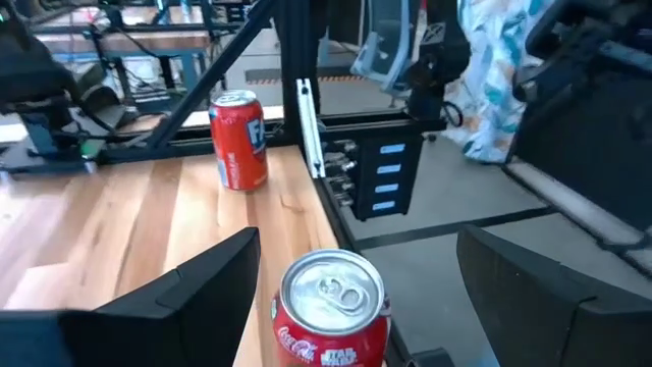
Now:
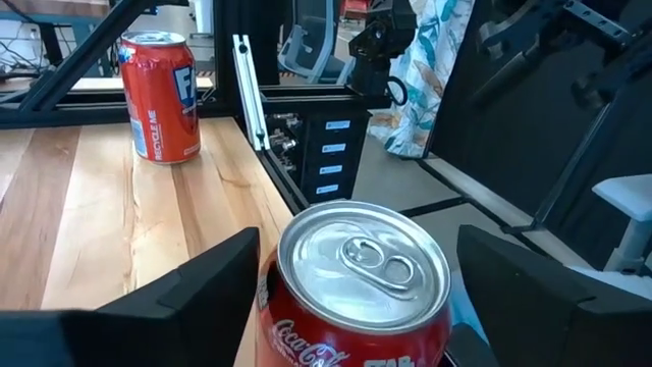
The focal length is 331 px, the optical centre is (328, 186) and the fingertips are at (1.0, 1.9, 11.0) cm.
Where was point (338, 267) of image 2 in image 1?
[315, 296]
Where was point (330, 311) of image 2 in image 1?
[307, 322]
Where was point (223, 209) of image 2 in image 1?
[281, 233]
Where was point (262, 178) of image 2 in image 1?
[315, 205]
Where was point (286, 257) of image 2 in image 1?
[286, 289]
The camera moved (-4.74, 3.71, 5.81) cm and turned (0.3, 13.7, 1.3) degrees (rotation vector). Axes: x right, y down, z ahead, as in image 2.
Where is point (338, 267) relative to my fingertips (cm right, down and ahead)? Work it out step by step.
Same point in image 1: (315, 296)
Lens distortion: small
Corrected for the turn = (315, 296) rotated by (-0.3, -13.7, -1.3) degrees = (236, 303)
Shift in x = 236 - 338 = -102 px
Pixels from centre = 236 - 328 = -92 px
Depth = (focal length * move right - pixels from centre * move ahead) / shift = (331 * (-4.74) - (-92) * 5.81) / (-102) = (-1568.94 - (-534.52)) / (-102) = -1034.42 / (-102) = 10.1 cm
Right of the camera = (x - centre x) * depth / focal length = (338 - 328) * 10.1 / 331 = 0.3 cm
Down from the camera = (y - centre y) * depth / focal length = (267 - 186) * 10.1 / 331 = 2.5 cm
Offset = (right, down, depth) - fingertips = (0.3, 2.5, 10.1) - (1.0, 1.9, 11.0) = (-0.7, 0.6, -0.9) cm
Between the fingers? yes
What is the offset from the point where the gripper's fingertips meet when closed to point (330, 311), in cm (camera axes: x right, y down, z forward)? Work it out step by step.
Same point in image 1: (307, 322)
Lens distortion: small
Corrected for the turn = (307, 322) rotated by (-0.3, -13.7, -1.3) degrees = (228, 332)
Shift in x = 228 - 330 = -102 px
Pixels from centre = 228 - 328 = -100 px
Depth = (focal length * move right - pixels from centre * move ahead) / shift = (331 * (-4.74) - (-100) * 5.81) / (-102) = (-1568.94 - (-581)) / (-102) = -987.94 / (-102) = 9.7 cm
Right of the camera = (x - centre x) * depth / focal length = (330 - 328) * 9.7 / 331 = 0.1 cm
Down from the camera = (y - centre y) * depth / focal length = (311 - 186) * 9.7 / 331 = 3.7 cm
Offset = (right, down, depth) - fingertips = (0.1, 3.7, 9.7) - (1.0, 1.9, 11.0) = (-0.9, 1.8, -1.3) cm
Between the fingers? maybe
